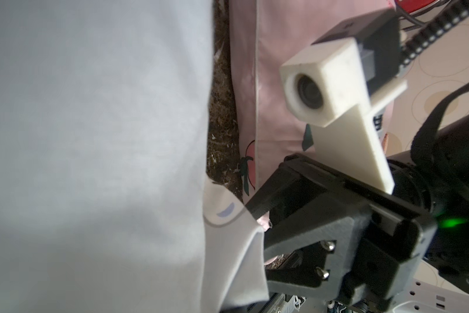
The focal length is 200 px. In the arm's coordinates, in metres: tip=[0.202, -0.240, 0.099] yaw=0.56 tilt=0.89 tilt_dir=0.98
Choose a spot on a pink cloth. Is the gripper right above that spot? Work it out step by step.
Pink cloth: at (274, 27)
Spot straight below the gripper: (137, 231)
Offset right in the image ≈ 0.101 m
Offset up in the image ≈ 0.155 m
Image right, in the arm's axes = (cos(yaw), sin(yaw)) = (cos(0.56), sin(0.56)) = (0.847, 0.531)
Image up, in the arm's axes = (-sin(yaw), cos(yaw)) = (-0.531, 0.847)
Move = offset right × image right + offset up × image up = 0.101 × (0.847, 0.531) + 0.155 × (-0.531, 0.847) = (0.003, 0.185) m
Target = tip + move = (0.202, -0.240) + (0.003, 0.185) = (0.205, -0.055) m
Length of the move = √(0.003² + 0.185²) = 0.185 m
Lined up (within 0.02 m)? 0.185 ≥ 0.02, so no
